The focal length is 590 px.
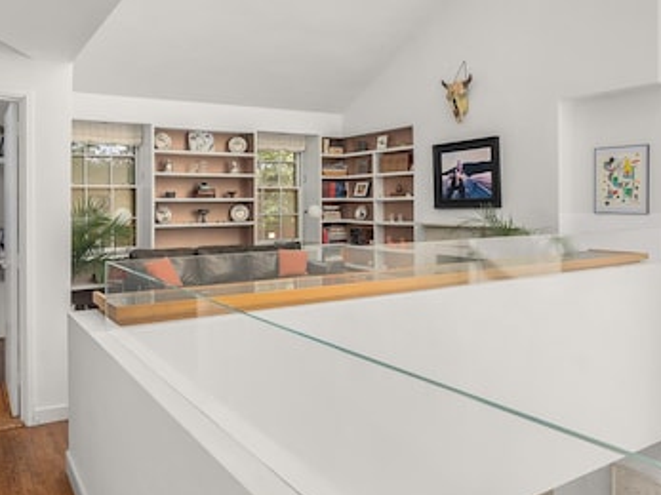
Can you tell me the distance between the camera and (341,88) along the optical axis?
6228 mm

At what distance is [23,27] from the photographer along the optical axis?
2733 millimetres

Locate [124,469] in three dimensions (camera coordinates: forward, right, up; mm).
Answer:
(1801, -638, -680)

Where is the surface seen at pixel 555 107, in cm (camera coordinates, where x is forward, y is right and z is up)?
(453, 167, 106)

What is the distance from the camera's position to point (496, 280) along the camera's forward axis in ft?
8.20

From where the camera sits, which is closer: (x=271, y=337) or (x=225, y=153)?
(x=271, y=337)

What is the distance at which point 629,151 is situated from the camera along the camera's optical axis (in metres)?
4.21

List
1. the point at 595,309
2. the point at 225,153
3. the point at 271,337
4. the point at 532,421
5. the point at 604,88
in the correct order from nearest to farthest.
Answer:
the point at 532,421
the point at 271,337
the point at 595,309
the point at 604,88
the point at 225,153

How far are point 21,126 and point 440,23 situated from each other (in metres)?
3.84

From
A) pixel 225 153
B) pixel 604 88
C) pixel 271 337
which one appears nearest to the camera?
pixel 271 337

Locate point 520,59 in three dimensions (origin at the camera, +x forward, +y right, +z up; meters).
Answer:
(4.78, 1.51, 1.51)

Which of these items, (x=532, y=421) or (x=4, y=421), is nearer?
(x=532, y=421)

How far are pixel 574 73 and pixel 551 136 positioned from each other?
48cm

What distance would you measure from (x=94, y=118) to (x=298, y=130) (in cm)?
221

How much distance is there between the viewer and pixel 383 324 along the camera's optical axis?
208 cm

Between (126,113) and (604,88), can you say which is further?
(126,113)

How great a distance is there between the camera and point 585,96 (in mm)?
4346

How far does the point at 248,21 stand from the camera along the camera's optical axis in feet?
16.1

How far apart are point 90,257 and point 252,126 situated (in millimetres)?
2308

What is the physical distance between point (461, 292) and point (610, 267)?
58.7 inches

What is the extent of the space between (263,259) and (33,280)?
1.93 m

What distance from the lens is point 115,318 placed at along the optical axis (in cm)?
223

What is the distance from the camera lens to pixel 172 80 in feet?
17.5
